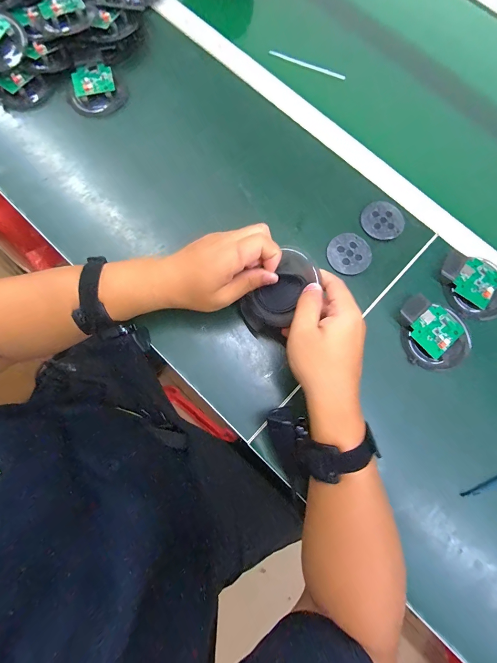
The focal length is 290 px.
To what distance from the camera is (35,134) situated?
1.452ft

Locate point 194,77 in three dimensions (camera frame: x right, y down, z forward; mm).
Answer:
(-84, -398, 453)

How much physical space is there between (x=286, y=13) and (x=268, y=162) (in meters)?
0.371

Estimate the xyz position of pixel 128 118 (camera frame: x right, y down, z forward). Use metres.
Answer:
(-0.187, -0.333, 0.452)

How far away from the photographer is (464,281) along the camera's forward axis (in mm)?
387

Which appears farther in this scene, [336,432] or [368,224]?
[368,224]

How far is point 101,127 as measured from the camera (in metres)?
0.453

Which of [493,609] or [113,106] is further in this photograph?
[113,106]

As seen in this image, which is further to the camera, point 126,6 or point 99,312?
point 126,6

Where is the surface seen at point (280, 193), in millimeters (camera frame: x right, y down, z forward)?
(48, -207, 435)

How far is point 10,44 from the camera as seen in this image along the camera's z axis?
0.425 meters

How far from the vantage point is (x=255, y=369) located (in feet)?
1.242

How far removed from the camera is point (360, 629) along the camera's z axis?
252mm

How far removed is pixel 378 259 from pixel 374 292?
5.2 centimetres

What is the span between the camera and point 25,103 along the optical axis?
452 millimetres

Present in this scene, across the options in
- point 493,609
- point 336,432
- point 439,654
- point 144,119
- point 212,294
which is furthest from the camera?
point 439,654

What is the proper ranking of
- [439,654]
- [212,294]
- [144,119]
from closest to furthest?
[212,294] → [144,119] → [439,654]

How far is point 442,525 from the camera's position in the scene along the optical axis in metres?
0.363

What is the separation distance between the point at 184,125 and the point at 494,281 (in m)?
0.499

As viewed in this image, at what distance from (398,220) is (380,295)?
120 millimetres

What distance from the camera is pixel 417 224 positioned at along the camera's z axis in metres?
0.429

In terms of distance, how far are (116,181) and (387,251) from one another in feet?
1.352

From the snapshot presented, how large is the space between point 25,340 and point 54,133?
1.125 ft
